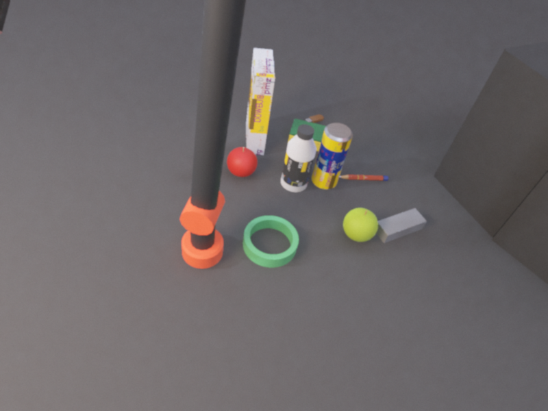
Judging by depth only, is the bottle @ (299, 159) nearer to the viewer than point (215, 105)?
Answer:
Nope.
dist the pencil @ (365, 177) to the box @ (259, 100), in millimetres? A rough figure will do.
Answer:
The distance is about 274mm.
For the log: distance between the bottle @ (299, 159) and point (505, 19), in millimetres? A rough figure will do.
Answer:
Roughly 1270mm in a straight line.
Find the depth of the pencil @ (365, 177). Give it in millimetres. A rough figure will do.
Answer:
I'd estimate 914mm.
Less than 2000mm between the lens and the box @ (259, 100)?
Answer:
Yep.
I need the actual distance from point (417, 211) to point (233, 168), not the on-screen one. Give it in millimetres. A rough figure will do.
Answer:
roughly 367mm
